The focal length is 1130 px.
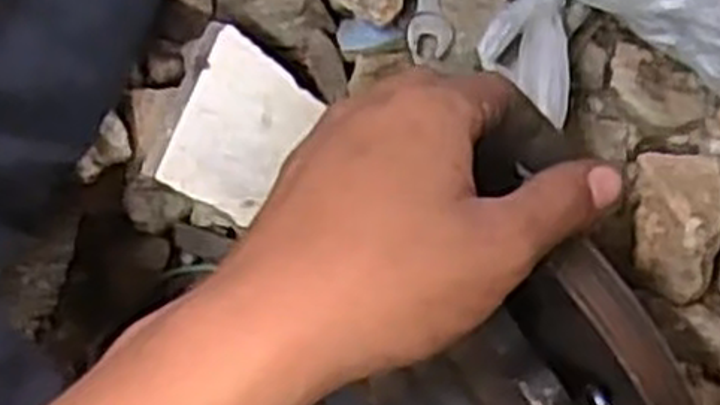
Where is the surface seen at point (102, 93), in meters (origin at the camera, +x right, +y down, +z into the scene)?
(-0.088, -0.037, 0.397)

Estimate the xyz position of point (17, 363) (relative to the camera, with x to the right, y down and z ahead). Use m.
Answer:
(-0.097, 0.046, 0.325)

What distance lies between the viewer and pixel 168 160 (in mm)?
417

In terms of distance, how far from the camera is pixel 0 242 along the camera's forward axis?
40.1cm

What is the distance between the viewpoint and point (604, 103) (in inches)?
18.85

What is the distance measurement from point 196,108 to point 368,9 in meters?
0.076

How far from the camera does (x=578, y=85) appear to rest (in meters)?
0.472

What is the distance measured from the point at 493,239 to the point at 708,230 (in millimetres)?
157

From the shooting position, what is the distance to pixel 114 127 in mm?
431

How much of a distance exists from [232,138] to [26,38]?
8.8 centimetres

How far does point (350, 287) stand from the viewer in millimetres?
287

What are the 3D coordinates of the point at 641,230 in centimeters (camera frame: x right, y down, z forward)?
(11.5, 1.2, 45.9)

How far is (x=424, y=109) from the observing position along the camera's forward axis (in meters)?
0.329

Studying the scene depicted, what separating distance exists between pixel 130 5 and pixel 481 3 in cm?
14.4

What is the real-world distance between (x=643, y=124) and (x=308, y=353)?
0.246 metres

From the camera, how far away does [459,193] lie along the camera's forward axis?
314 mm

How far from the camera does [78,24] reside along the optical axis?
38.2 centimetres
